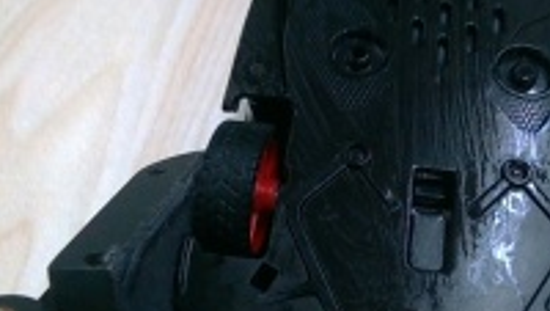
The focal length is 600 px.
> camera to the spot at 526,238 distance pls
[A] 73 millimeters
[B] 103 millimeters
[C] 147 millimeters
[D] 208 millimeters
A
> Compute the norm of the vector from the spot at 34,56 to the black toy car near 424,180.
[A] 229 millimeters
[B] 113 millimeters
B
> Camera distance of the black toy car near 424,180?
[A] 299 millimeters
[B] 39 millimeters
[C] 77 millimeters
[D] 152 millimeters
C
